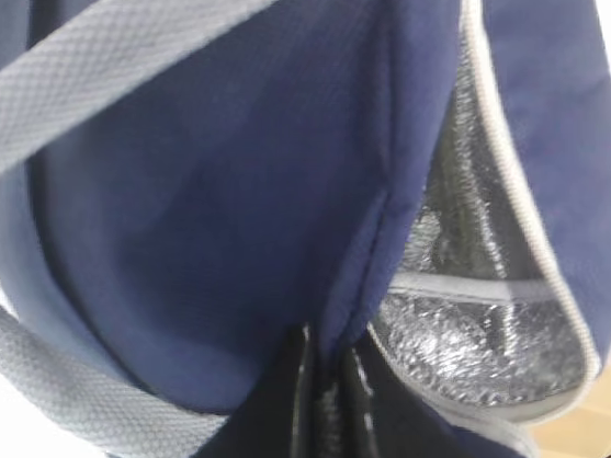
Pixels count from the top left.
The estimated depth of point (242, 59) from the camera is 11.3 cm.
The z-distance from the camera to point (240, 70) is 11.4 cm.
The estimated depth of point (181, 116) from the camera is 11.8 cm.
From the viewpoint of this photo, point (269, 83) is 11.5 cm away.
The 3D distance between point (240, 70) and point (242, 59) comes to 0.2 cm.
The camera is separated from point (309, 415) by 9.6 cm.
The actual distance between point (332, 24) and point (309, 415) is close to 7.6 cm.
